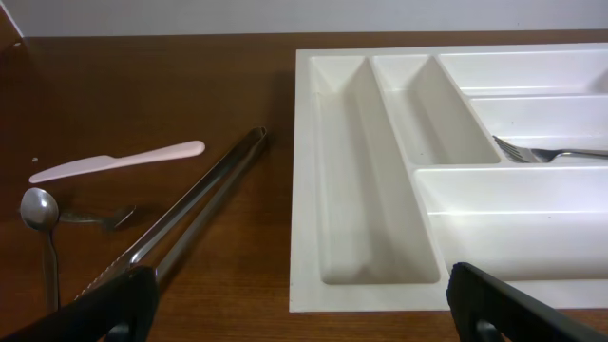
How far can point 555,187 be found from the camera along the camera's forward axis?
258mm

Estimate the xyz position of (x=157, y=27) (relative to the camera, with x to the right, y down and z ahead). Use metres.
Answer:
(-0.269, -0.263, 0.556)

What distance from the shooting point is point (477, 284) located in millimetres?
81

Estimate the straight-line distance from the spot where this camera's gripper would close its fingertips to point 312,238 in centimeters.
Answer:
11.2

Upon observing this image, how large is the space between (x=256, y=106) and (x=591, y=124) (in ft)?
1.267

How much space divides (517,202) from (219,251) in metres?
0.260

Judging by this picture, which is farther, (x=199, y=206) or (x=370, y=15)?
(x=370, y=15)

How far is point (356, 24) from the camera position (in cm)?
55.2

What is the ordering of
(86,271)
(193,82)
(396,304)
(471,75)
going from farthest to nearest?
(193,82) → (471,75) → (86,271) → (396,304)

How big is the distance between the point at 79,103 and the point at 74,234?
0.234 meters

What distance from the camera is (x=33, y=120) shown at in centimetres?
38.9

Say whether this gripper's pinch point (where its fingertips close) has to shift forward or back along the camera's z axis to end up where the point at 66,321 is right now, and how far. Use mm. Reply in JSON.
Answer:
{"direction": "back", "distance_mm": 33}

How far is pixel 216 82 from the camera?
0.445 meters

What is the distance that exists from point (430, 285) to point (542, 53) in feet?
1.214

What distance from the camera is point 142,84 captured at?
0.447 metres

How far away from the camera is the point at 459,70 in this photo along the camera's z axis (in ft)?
1.310

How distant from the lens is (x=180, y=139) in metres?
0.356

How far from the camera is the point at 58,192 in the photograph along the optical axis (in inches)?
11.92

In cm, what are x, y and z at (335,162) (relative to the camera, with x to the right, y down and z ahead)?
(3.2, -0.9, 32.6)

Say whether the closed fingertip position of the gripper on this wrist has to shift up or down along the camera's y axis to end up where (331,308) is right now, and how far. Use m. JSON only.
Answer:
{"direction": "down", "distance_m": 0.045}

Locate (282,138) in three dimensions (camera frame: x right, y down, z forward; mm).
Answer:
(-26, -38, 354)

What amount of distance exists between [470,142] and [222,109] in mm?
288

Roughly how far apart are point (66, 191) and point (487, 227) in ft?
1.308

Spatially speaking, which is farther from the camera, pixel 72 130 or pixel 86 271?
pixel 72 130

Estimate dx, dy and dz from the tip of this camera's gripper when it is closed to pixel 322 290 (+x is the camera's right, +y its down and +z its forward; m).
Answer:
(0.011, 0.037, 0.087)

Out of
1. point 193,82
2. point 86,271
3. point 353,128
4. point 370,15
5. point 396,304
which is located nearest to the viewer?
point 396,304

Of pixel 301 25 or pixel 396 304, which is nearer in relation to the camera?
pixel 396 304
